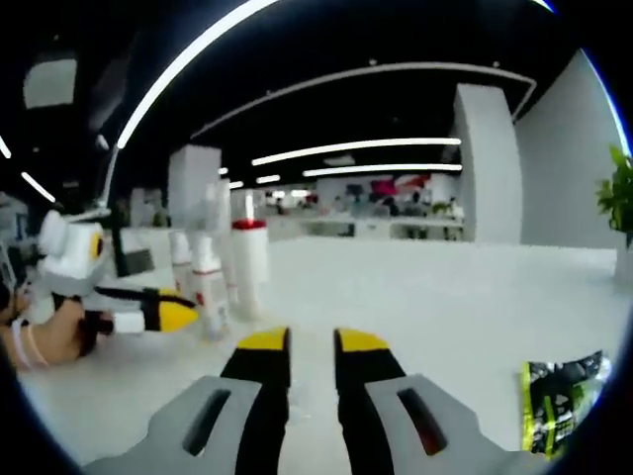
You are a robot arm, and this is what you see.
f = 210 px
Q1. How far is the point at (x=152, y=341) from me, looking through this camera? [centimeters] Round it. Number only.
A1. 17

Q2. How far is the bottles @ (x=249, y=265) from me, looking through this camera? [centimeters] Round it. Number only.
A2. 25

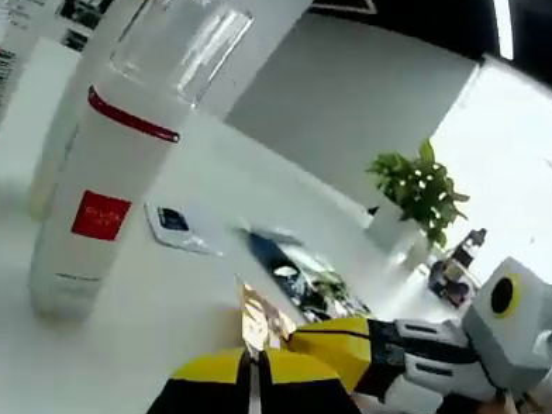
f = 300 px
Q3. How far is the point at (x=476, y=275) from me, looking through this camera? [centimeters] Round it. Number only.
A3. 183

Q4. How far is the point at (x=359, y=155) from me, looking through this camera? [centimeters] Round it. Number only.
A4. 259

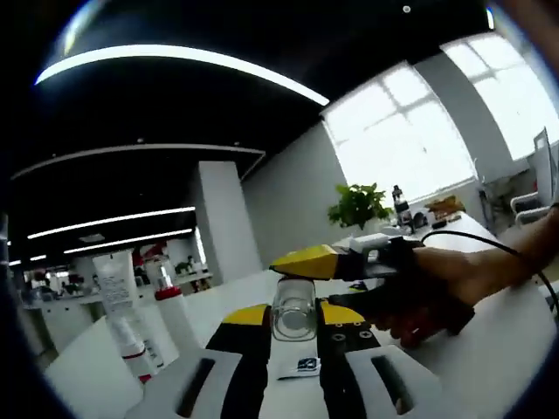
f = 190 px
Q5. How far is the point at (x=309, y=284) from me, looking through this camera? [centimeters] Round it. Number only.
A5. 13

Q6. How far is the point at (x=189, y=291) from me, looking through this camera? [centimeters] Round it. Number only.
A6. 326

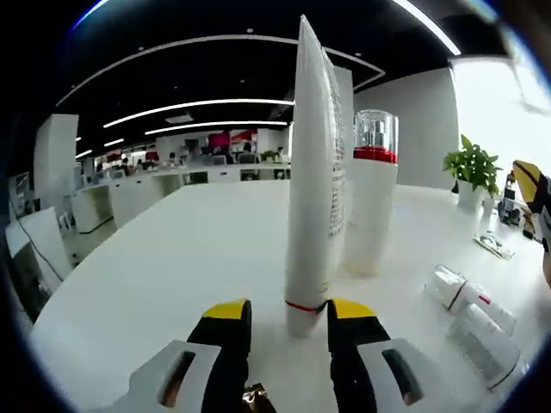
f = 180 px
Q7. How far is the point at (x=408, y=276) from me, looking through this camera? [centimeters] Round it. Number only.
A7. 17

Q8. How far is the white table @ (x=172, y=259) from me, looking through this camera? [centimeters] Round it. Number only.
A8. 20

